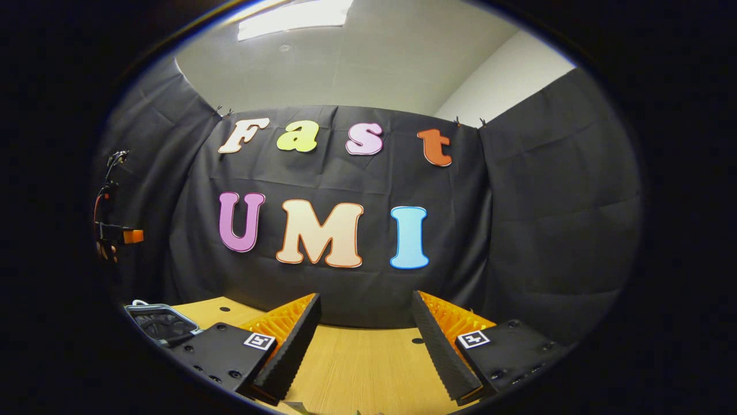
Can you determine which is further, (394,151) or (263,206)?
(394,151)

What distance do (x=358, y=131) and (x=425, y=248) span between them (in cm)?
75.2

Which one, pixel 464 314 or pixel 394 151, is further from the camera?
pixel 394 151

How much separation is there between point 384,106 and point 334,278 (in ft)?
8.263

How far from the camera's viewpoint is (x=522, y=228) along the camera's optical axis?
62.9 cm

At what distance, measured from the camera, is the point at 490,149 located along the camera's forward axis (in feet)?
2.944

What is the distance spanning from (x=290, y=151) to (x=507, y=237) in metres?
1.180

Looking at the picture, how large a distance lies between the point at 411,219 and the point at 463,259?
34.4cm

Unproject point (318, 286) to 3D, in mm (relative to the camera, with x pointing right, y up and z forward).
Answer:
(-209, -342, 665)

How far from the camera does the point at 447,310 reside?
112mm

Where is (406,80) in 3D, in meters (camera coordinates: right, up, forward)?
(0.453, 1.831, 1.668)

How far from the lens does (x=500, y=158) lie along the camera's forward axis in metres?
0.821

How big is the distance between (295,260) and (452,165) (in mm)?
937

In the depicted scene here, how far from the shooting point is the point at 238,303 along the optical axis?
0.620 metres

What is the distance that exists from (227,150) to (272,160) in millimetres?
327

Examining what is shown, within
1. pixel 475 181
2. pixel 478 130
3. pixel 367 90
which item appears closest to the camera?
pixel 475 181

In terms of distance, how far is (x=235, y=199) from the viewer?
0.655m

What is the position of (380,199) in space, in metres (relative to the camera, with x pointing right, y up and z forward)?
(0.050, 0.060, 0.792)

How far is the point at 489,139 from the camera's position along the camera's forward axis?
0.904 m

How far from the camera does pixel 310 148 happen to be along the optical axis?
32.29 inches

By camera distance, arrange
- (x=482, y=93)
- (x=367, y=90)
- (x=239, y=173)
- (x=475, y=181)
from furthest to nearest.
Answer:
(x=367, y=90), (x=482, y=93), (x=475, y=181), (x=239, y=173)

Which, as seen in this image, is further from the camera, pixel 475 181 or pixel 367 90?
pixel 367 90

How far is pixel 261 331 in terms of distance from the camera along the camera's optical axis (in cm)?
7.5
